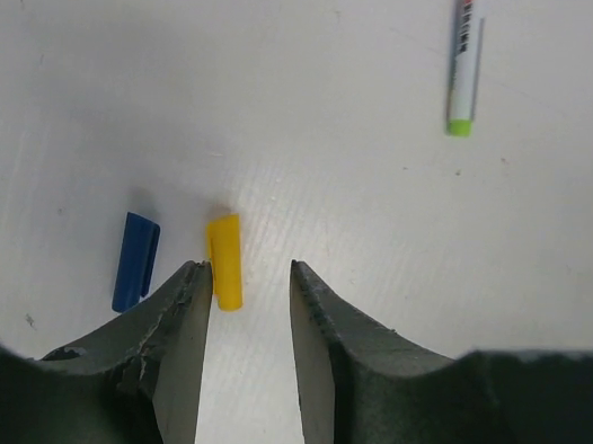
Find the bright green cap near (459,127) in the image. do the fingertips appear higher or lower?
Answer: The fingertips are lower in the image.
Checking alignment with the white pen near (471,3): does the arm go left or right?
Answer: Right!
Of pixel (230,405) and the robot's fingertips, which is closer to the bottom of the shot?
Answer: Pixel (230,405) is nearer the bottom of the shot than the robot's fingertips.
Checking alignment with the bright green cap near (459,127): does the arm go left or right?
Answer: Right!
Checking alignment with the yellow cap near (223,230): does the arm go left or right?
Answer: Left!
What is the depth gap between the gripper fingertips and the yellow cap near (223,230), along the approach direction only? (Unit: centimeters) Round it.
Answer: Looks like 3 centimeters.
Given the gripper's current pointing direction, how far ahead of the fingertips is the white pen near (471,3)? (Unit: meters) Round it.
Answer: 0.12 meters.
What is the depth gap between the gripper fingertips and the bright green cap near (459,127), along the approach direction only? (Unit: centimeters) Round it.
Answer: Estimated 8 centimeters.
